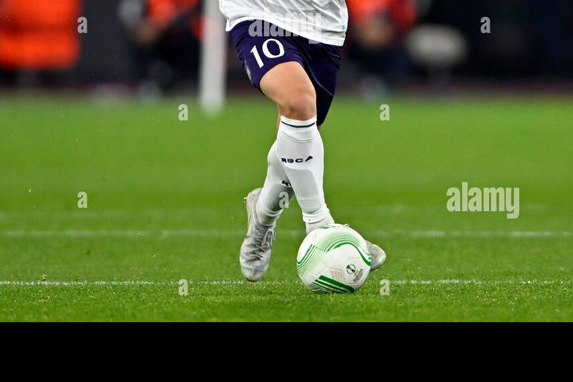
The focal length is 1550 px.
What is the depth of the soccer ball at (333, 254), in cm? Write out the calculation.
Edge pixels: (296, 257), (371, 257)
Actual size ≈ 30.1 cm
Size in the image = 371 − 296 = 75 px
Depth = focal length × actual size / size in the image = 1550 × 30.1 / 75 = 622.1 cm
